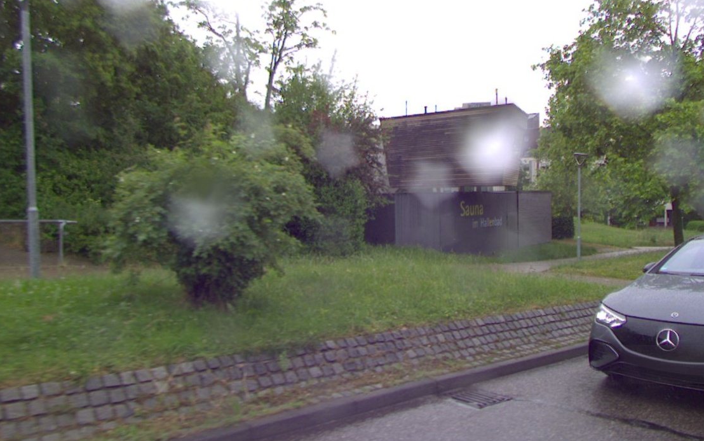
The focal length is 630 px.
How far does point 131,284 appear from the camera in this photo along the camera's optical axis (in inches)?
269

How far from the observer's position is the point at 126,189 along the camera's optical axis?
616 cm

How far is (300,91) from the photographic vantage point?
23.8m

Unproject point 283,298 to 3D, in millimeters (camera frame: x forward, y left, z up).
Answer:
(7167, 772, -848)

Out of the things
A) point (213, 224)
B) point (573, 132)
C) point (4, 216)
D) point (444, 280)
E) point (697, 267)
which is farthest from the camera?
point (573, 132)

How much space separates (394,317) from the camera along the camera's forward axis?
6.74m

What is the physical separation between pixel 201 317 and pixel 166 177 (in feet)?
4.41

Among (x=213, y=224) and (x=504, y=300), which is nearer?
(x=213, y=224)

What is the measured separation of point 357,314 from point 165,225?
6.91 feet

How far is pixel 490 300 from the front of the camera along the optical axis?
26.1 feet

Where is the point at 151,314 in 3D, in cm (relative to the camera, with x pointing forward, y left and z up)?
(575, 181, -81)

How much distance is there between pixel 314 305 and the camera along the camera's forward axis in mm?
6777

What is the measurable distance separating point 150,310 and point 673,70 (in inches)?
1099

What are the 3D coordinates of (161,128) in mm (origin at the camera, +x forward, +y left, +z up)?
(19016, 5701, 2641)

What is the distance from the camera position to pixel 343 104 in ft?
74.3

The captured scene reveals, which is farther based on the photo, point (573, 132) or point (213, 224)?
point (573, 132)

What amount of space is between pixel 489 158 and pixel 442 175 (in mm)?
2688

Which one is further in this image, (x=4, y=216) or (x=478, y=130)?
(x=478, y=130)

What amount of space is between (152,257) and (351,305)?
2174mm

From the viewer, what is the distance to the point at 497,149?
29237mm

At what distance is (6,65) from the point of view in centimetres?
1468

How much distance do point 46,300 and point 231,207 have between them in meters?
1.81

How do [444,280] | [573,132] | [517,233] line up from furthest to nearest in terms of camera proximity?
[517,233] → [573,132] → [444,280]
